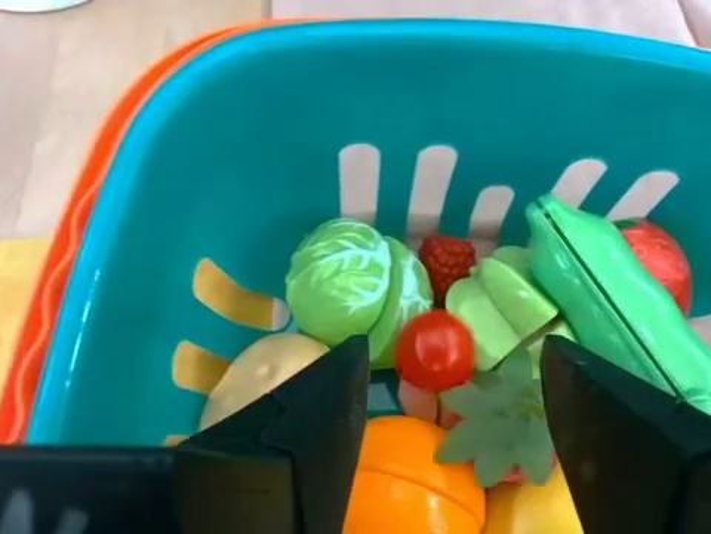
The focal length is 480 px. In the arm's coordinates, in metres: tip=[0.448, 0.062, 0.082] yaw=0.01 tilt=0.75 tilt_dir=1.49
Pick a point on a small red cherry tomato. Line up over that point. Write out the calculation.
Small red cherry tomato: at (434, 352)
Where the gripper would land: (430, 385)
Offset right in the image ≈ 0.001 m
Offset up in the image ≈ 0.010 m
Image right, in the arm's axes = (cos(yaw), sin(yaw)) = (cos(0.01), sin(0.01)) = (1.000, 0.010)
Image up, in the arm's axes = (-sin(yaw), cos(yaw)) = (-0.010, 1.000)
Move = offset right * image right + offset up * image up = 0.001 * (1.000, 0.010) + 0.010 * (-0.010, 1.000) = (0.001, 0.010) m
Goal = tip + move = (0.448, 0.062) + (0.001, 0.010) = (0.449, 0.072) m
Distance to move = sqrt(0.001^2 + 0.010^2) = 0.010 m
Lined up already (within 0.02 m)? 0.010 < 0.02, so yes
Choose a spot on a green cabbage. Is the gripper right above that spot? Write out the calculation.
Green cabbage: at (341, 279)
Where the gripper would land: (430, 385)
Offset right in the image ≈ -0.029 m
Offset up in the image ≈ 0.035 m
Image right, in the arm's axes = (cos(yaw), sin(yaw)) = (cos(0.01), sin(0.01)) = (1.000, 0.010)
Image up, in the arm's axes = (-sin(yaw), cos(yaw)) = (-0.010, 1.000)
Move = offset right * image right + offset up * image up = -0.029 * (1.000, 0.010) + 0.035 * (-0.010, 1.000) = (-0.029, 0.035) m
Goal = tip + move = (0.448, 0.062) + (-0.029, 0.035) = (0.419, 0.097) m
Distance to move = sqrt((-0.029)^2 + 0.035^2) = 0.045 m
Lined up (within 0.02 m)? 0.045 >= 0.02, so no
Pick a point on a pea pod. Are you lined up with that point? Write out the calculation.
Pea pod: at (625, 315)
Where the gripper would land: (430, 385)
Offset right in the image ≈ 0.060 m
Offset up in the image ≈ 0.020 m
Image right, in the arm's axes = (cos(yaw), sin(yaw)) = (cos(0.01), sin(0.01)) = (1.000, 0.010)
Image up, in the arm's axes = (-sin(yaw), cos(yaw)) = (-0.010, 1.000)
Move = offset right * image right + offset up * image up = 0.060 * (1.000, 0.010) + 0.020 * (-0.010, 1.000) = (0.060, 0.021) m
Goal = tip + move = (0.448, 0.062) + (0.060, 0.021) = (0.508, 0.083) m
Distance to move = sqrt(0.060^2 + 0.021^2) = 0.064 m
Lined up (within 0.02 m)? 0.064 >= 0.02, so no
